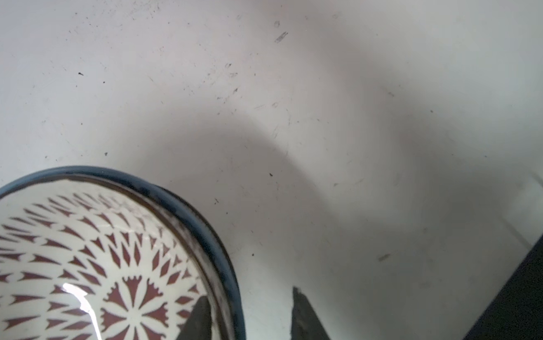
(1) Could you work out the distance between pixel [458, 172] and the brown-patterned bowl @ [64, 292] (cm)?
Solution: Roughly 23.8 cm
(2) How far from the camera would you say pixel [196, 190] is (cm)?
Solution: Roughly 18.1 cm
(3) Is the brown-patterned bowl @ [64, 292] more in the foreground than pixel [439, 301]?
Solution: Yep
